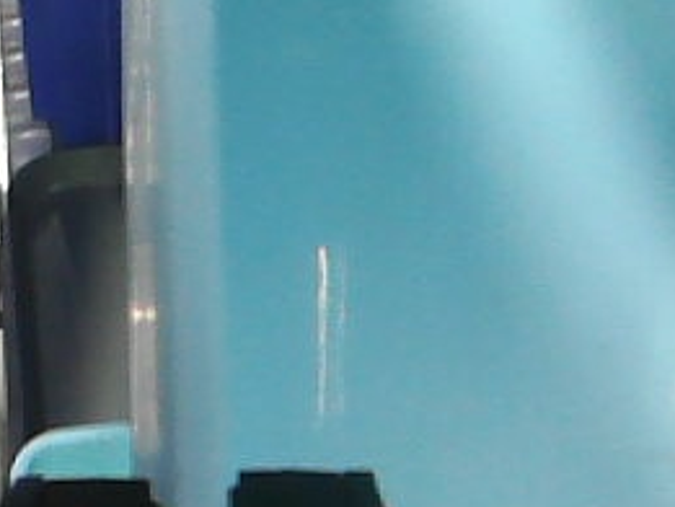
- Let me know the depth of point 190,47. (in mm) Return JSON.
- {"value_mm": 109}
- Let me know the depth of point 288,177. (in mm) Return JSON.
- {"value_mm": 209}
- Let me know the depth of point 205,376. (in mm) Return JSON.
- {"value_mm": 111}
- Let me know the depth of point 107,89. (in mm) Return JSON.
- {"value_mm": 544}
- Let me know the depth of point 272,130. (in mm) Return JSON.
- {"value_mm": 211}
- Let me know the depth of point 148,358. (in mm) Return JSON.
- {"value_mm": 120}
